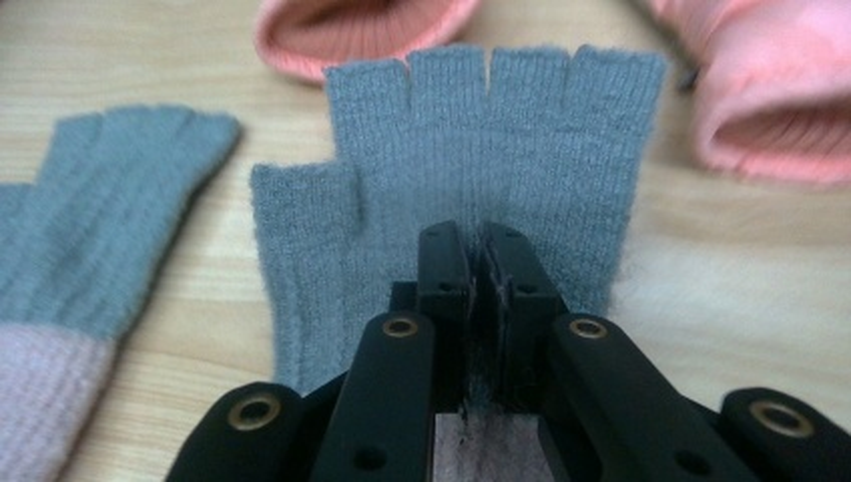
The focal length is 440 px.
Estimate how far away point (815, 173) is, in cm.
14.3
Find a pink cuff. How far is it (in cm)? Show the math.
Pixel: (314, 35)
Opposite edges: (255, 41), (448, 41)
Apparent size = 448 − 255 = 193 px
Real size ≈ 7.9 cm
Distance from the camera = focal length × real size / apparent size = 440 × 7.9 / 193 = 18.0 cm
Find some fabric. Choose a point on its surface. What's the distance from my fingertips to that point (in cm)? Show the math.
Where the fingertips would meet: at (459, 266), depth ≈ 11.2 cm
Fabric: at (512, 153), depth ≈ 9.9 cm
Forward = object depth − fingertip depth = 9.9 − 11.2 = -1.3 cm
Right of the fingertips ≈ 1.1 cm
Down from the fingertips ≈ -2.6 cm
Total distance = √(forward² + right² + down²) = √((-1.3)² + 1.1² + (-2.6)²) = 3.1 cm
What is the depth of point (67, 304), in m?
0.148
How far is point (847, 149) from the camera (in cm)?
14.0
